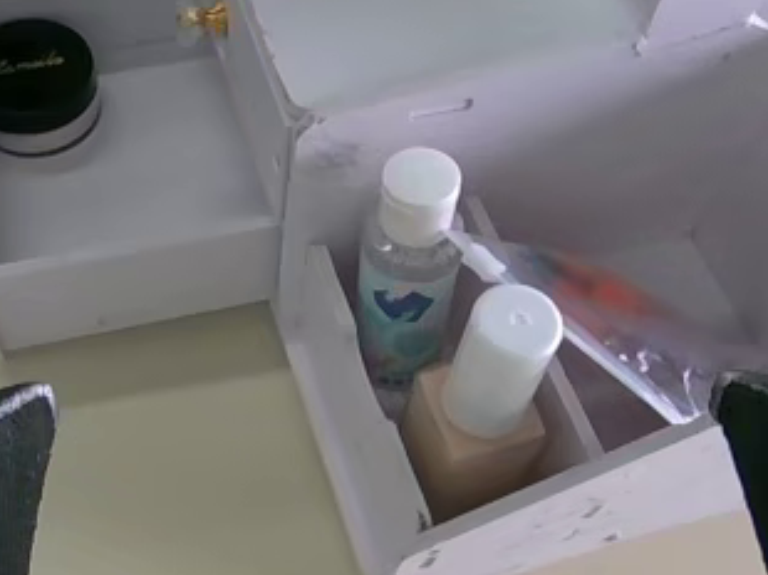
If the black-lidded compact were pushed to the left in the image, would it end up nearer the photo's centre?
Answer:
no
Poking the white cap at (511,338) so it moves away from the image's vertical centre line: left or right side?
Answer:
left
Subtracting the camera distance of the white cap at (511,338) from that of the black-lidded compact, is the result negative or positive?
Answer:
positive
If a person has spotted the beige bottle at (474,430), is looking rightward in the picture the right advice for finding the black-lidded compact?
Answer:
no
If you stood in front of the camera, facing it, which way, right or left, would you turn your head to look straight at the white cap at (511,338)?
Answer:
left
